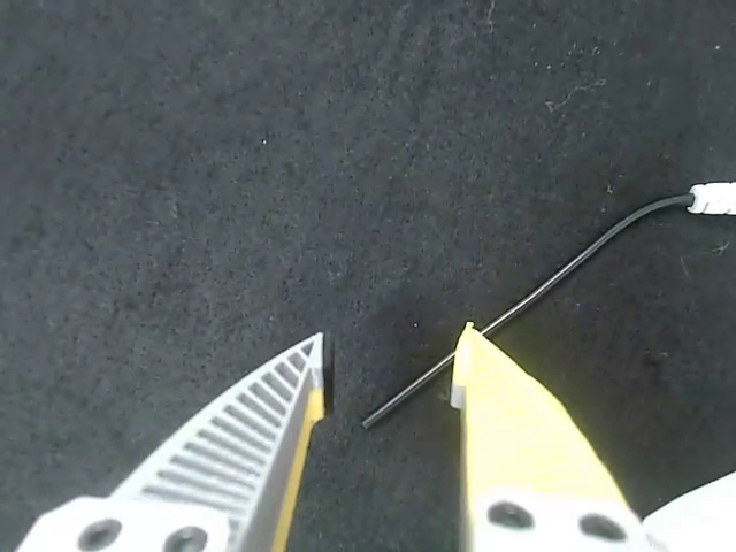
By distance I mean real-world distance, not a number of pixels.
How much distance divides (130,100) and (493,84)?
111 mm

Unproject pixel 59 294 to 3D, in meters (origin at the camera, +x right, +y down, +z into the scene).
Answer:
(-0.089, 0.008, 0.159)

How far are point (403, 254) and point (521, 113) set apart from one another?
58mm

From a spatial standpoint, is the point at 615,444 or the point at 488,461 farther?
the point at 615,444

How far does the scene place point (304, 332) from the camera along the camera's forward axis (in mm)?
162

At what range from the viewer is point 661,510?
0.163 metres

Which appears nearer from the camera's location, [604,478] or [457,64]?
[604,478]

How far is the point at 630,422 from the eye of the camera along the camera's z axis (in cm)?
16.9

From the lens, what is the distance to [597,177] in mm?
166

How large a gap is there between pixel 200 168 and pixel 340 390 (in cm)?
8.1

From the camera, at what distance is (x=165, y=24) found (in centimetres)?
15.8

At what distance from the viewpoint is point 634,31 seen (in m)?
0.166

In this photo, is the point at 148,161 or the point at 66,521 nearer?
the point at 66,521

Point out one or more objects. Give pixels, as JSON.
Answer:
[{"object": "loose black cord", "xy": [542, 289]}]

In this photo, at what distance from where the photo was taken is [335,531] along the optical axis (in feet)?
0.539

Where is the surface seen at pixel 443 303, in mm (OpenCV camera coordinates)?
(28, 11, 164)

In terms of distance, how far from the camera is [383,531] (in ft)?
0.542

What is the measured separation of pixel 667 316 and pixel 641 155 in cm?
5.2
